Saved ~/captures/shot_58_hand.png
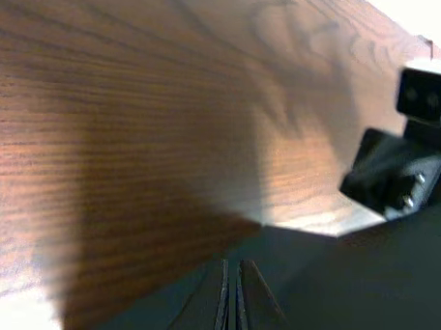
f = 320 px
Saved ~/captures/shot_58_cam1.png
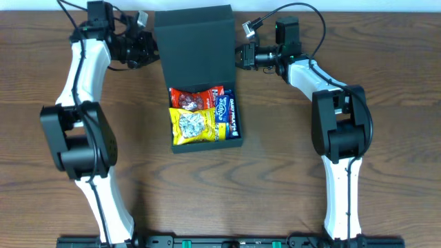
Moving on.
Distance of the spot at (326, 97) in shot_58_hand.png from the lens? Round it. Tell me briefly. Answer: Depth: 43 centimetres.
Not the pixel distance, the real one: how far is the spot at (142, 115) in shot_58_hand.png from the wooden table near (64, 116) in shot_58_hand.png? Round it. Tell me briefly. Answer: Looks like 5 centimetres.
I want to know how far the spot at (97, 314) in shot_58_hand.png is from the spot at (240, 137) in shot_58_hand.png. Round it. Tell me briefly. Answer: Best guess: 19 centimetres.
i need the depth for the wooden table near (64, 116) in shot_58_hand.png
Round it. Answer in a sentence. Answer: It's 19 centimetres away.
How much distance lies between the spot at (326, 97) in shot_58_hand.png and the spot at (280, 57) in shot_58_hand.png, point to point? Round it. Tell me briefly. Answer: 11 centimetres or so.
